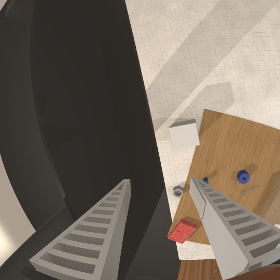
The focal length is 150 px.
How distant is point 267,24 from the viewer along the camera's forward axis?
0.230 meters

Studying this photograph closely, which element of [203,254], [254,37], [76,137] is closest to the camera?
[254,37]

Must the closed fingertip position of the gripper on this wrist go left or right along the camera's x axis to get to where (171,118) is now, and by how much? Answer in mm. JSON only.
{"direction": "right", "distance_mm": 70}

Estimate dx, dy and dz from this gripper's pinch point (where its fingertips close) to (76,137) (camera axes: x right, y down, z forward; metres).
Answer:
(-0.222, -0.047, 0.330)

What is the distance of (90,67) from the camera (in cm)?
55.1

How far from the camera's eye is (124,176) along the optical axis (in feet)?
2.298

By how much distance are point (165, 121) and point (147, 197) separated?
667mm

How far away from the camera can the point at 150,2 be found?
1.090ft

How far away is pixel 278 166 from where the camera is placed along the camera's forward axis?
0.318 meters

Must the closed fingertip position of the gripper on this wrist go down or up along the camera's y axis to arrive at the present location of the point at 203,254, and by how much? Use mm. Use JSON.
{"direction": "down", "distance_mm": 465}

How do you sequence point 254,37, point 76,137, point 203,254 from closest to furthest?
point 254,37 → point 76,137 → point 203,254

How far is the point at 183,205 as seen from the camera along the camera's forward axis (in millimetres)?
459

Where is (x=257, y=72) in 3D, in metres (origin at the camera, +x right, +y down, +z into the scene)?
(0.312, -0.182, 0.290)

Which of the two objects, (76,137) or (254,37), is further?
(76,137)

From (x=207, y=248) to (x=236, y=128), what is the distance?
505 mm

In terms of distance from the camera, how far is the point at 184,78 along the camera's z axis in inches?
14.48

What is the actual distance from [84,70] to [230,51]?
506 mm

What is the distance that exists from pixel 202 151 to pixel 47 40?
0.584m

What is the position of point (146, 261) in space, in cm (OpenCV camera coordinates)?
(5.8, 178.1, 171.8)

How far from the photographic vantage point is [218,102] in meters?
0.352

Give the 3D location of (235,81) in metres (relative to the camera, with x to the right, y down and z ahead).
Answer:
(0.248, -0.156, 0.321)

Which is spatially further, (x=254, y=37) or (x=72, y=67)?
(x=72, y=67)

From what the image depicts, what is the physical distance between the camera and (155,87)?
1.316 feet

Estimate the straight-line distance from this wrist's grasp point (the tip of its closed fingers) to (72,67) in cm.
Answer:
51.3

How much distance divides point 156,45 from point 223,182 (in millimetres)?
445

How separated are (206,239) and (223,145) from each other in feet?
1.282
